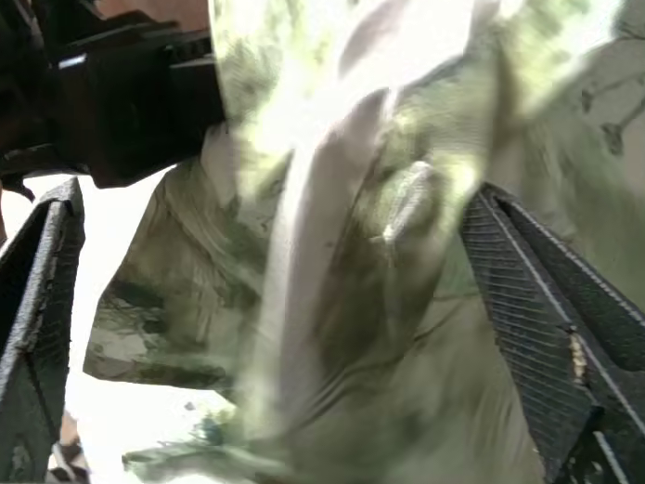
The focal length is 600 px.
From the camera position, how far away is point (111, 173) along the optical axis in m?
0.226

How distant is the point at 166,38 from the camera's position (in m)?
0.230

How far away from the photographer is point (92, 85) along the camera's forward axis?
0.213 metres

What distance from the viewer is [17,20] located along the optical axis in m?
0.252
